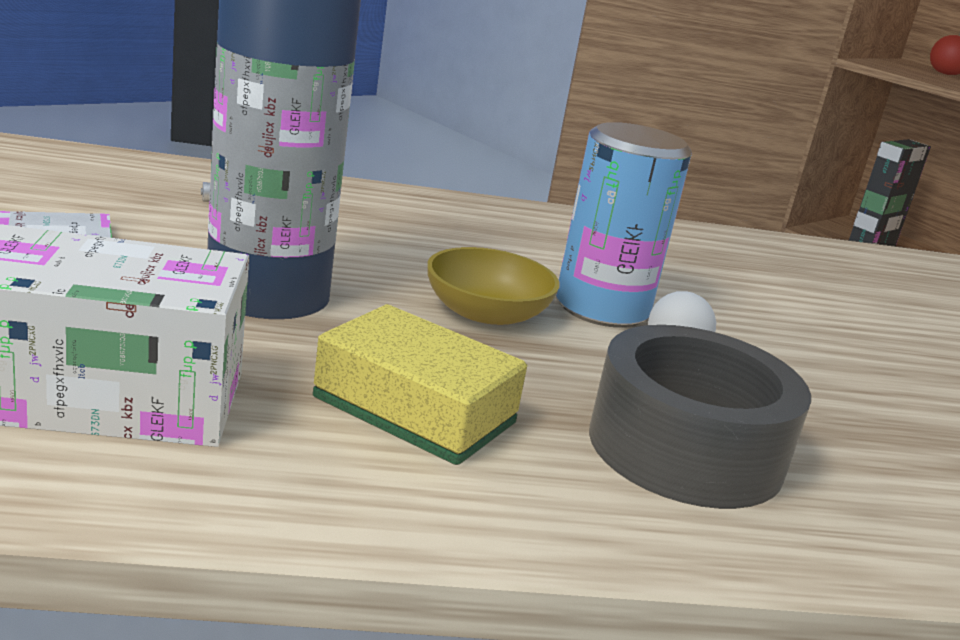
**Question:** How far does the camera sit from the sponge @ column 419, row 382?
**Answer:** Roughly 18.8in from the viewpoint.

**Question:** Determine the distance from the sponge @ column 419, row 382 to the can @ column 622, row 223.
**Answer:** Close to 8.3in.

**Question:** Estimate the camera's range to the spot at column 695, row 415.
**Answer:** About 18.3in.

**Question:** What depth does the camera see the spot at column 237, row 182 at?
**Answer:** 22.0in.

**Question:** Compare the spot at column 43, row 341 with the can @ column 622, row 223: which one is closer to the camera?
**Answer:** The spot at column 43, row 341, by the look of it.

